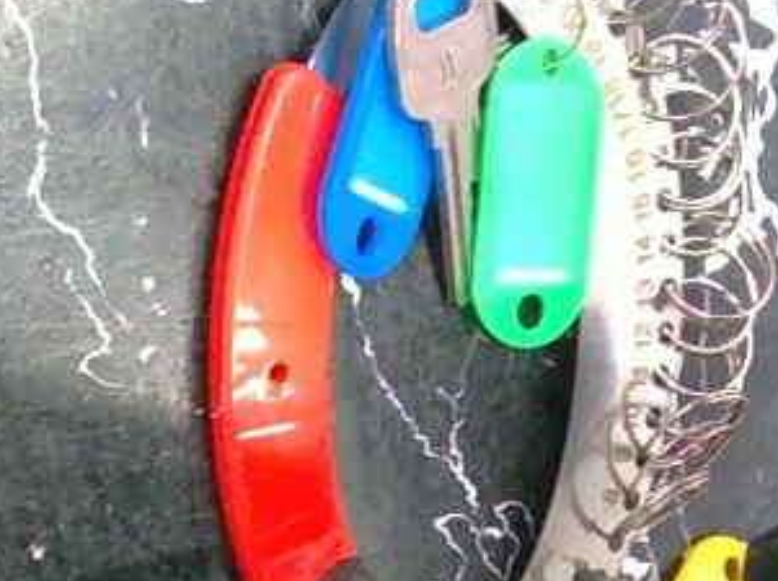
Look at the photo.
1. The green key at pixel x=544, y=112 is fixed in place; which horizontal direction should the blue key at pixel x=376, y=189 be shifted to reach it?
Right.
2. Given the location of the silver key at pixel x=443, y=55, what camera-frame translation (left/right, up/down, forward/back) would bring the blue key at pixel x=376, y=189 to it? Roughly is fine.
Right 9 mm; up 20 mm; forward 3 mm.
